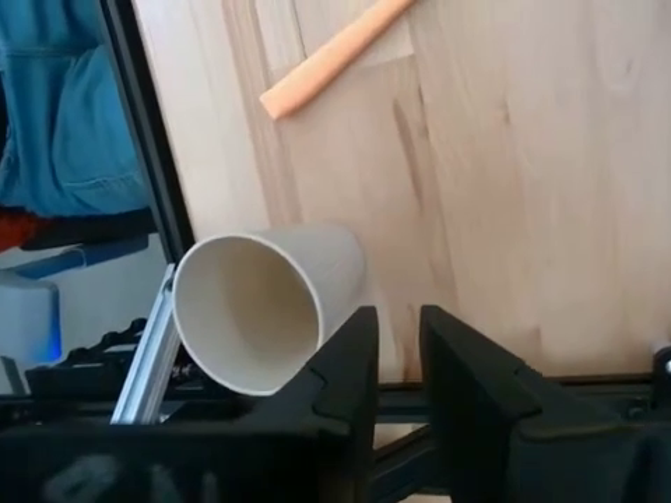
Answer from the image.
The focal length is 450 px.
Input: How much farther than point (160, 358) is point (6, 348) from the camera? Give it in mm. Roughly is fine.
Output: 158 millimeters
Input: What is the depth value of point (355, 334)? Give it in mm. Roughly is fine.
Output: 85 millimeters
Input: What is the true 3D distance from point (392, 363) to point (160, 358)? Give it in mm. Roughly is fine.
Output: 159 millimeters
Input: depth of point (267, 41)
Give it in mm. Roughly is fine.
Output: 303 millimeters
Input: What is the depth value of point (167, 64)? Give it in mm. Roughly is fine.
Output: 338 millimeters
